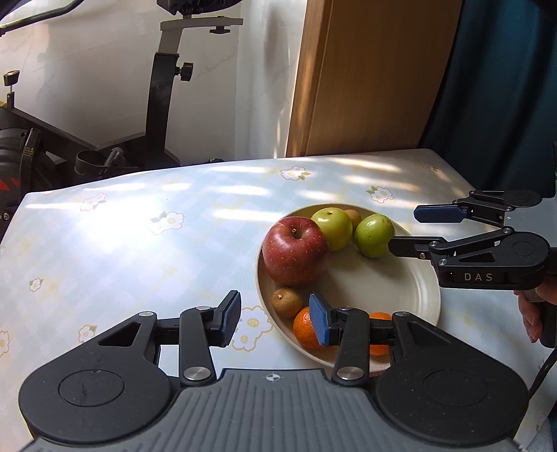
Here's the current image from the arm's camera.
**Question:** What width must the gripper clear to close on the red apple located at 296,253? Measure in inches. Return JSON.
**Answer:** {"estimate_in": 2.2}

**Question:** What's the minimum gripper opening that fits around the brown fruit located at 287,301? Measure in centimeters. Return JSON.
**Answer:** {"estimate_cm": 2.7}

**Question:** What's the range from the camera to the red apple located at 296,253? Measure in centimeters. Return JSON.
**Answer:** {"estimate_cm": 21.0}

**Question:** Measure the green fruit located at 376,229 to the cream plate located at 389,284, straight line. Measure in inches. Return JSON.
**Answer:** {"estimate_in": 2.5}

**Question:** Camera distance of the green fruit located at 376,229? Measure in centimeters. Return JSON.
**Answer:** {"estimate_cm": 25.5}

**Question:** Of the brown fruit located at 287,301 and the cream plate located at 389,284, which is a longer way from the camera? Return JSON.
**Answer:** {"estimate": "cream plate"}

